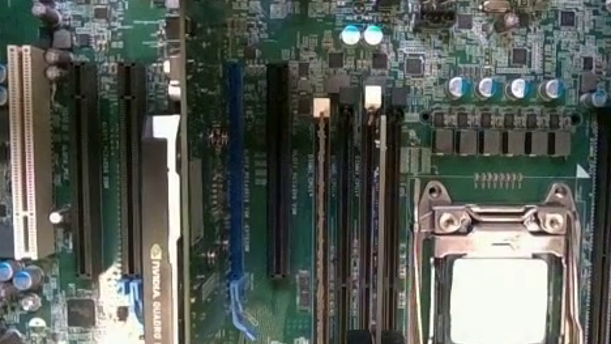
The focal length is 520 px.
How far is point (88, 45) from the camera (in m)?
0.21
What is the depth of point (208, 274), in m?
0.17
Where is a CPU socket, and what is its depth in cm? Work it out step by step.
Position in the image: (503, 294)
Endpoints: (431, 289), (577, 289)
Apparent size = 577 - 431 = 146 px
Physical size: about 6.6 cm
Depth = focal length * physical size / apparent size = 520 * 6.6 / 146 = 23.5 cm
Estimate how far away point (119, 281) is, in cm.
21.0
